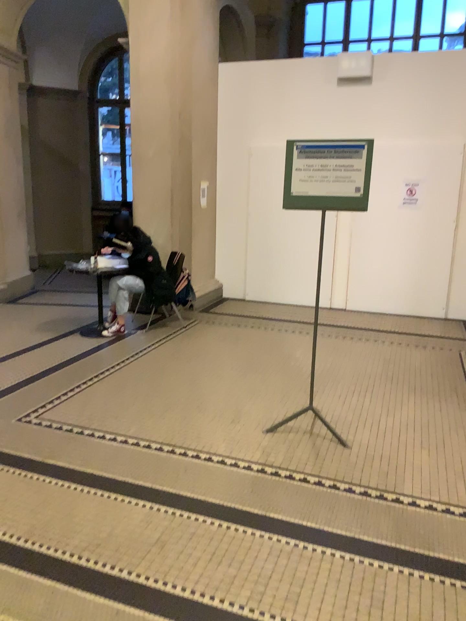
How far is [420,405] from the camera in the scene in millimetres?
3793

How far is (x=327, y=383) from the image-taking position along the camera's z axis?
4215 millimetres

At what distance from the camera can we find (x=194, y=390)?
3992mm

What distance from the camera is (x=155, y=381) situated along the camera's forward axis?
4172 mm

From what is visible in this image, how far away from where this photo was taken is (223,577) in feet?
6.80

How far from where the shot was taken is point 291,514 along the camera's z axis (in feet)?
8.16

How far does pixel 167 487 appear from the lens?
2662 mm

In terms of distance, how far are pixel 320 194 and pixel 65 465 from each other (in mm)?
2118

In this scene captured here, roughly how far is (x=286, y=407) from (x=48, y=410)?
1666 mm

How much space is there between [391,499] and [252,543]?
81 cm

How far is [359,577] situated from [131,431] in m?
1.68

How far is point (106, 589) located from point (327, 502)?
1137mm

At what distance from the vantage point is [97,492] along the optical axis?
8.54 ft

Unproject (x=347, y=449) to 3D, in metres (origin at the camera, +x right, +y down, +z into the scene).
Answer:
(0.70, 0.88, 3.13)

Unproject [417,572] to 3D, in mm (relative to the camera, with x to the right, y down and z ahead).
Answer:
(757, 1098, 2105)

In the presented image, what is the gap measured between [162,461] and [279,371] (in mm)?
1773

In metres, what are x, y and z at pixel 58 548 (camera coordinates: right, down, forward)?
(-0.74, 1.04, 2.20)

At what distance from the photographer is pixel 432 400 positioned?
3.88 meters
